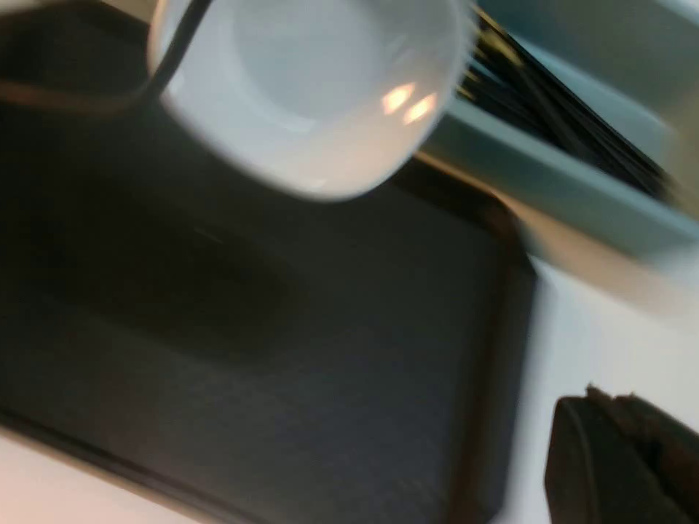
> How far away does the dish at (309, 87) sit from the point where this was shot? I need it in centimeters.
Close to 34.7 centimeters.
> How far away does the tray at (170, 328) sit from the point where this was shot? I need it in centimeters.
Close to 43.5 centimeters.
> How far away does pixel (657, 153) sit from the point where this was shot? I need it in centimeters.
Close to 62.7 centimeters.
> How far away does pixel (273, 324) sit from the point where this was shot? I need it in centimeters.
Close to 45.4 centimeters.
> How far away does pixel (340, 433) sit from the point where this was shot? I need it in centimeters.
Close to 43.5 centimeters.
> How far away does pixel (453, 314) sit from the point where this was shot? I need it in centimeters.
Close to 49.4 centimeters.
